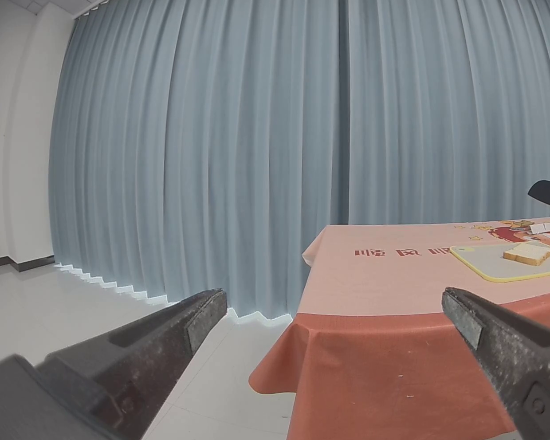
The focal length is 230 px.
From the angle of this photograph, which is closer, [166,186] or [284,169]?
[284,169]

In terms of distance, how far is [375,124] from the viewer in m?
1.125

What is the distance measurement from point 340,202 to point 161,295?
1.503 meters

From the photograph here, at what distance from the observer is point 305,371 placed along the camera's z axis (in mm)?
230

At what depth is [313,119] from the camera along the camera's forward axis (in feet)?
3.941

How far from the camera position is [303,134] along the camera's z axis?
1.221 meters

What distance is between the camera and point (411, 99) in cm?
103.9

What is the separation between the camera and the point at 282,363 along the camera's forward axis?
260 mm

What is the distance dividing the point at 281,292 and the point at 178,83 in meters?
1.561

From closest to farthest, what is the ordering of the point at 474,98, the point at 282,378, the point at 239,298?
the point at 282,378 → the point at 474,98 → the point at 239,298

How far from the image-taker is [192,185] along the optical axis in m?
1.506

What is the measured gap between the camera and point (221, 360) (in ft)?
3.947

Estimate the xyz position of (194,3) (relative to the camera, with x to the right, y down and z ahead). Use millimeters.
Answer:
(-730, -1611, 1308)

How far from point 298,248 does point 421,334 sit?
1149 mm

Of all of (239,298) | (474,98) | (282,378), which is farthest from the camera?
(239,298)

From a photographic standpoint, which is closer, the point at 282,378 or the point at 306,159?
the point at 282,378

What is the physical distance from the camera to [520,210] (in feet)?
3.062

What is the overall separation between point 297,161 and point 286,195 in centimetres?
21.3

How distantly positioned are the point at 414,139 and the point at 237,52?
1.242 meters

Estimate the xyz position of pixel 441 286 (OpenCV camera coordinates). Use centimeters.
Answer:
(23.7, 10.8, 28.2)

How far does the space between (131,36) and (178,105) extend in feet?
3.196

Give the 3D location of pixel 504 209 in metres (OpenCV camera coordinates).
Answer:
(1.356, -0.006, 0.969)

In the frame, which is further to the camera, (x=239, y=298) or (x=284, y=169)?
(x=239, y=298)
